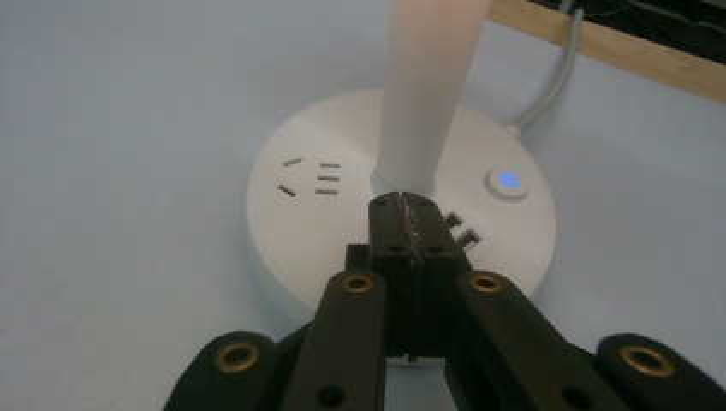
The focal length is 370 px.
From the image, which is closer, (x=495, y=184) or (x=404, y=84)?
(x=404, y=84)

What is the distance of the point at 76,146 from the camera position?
0.593ft

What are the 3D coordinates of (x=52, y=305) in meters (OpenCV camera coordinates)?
(-0.114, 0.037, 0.136)

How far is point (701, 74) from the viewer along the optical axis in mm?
288

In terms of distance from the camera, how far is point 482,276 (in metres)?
0.073

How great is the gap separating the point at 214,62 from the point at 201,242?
0.418 ft

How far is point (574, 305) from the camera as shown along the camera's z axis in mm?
148

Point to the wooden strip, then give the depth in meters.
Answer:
(617, 47), 0.308 meters

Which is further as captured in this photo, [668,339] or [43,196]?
[43,196]

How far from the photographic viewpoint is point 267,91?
0.699 feet

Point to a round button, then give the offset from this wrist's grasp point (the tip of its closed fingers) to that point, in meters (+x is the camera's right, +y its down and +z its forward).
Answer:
(507, 180), offset (0.046, -0.016, 0.029)

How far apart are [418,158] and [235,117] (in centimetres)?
12.8

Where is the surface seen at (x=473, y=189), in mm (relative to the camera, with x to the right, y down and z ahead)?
(42, -6, 141)

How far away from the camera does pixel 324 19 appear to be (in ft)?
0.860

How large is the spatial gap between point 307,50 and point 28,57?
163mm

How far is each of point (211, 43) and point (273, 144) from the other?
133 mm

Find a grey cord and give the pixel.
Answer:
(559,86)

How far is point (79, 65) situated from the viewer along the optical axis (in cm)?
21.6

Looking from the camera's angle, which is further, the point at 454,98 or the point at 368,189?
the point at 368,189

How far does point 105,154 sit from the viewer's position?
17.8 centimetres
